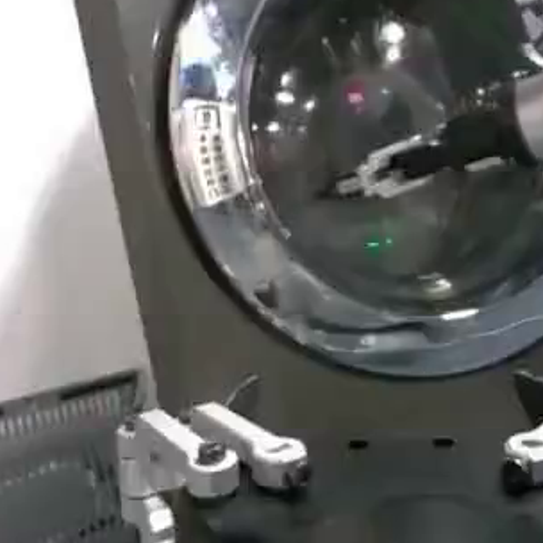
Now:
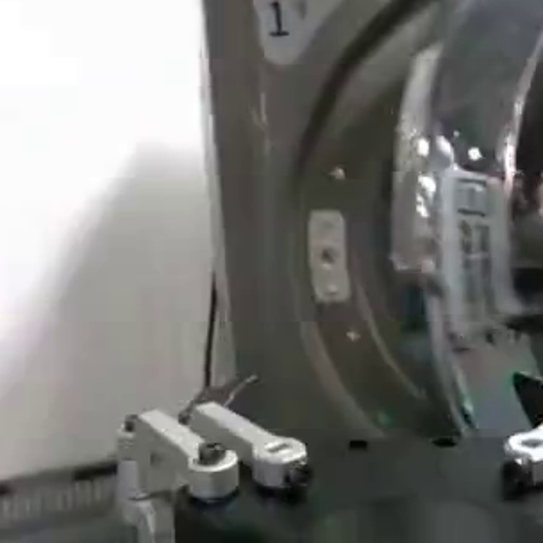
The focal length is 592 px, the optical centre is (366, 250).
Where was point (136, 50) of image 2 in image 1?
out of view
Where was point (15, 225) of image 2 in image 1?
out of view
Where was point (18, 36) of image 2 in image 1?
out of view
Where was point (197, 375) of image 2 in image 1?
hidden
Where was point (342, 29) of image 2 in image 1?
out of view
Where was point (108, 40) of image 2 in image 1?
out of view
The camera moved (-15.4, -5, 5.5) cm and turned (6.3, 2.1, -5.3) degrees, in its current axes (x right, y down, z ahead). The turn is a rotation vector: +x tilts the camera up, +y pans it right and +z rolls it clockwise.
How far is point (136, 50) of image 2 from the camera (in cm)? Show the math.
In image 1: out of view, so can't triangulate
Depth by eye ≈ 145.3 cm
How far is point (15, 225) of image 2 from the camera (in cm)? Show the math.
In image 1: out of view, so can't triangulate
Depth by eye ≈ 134.5 cm
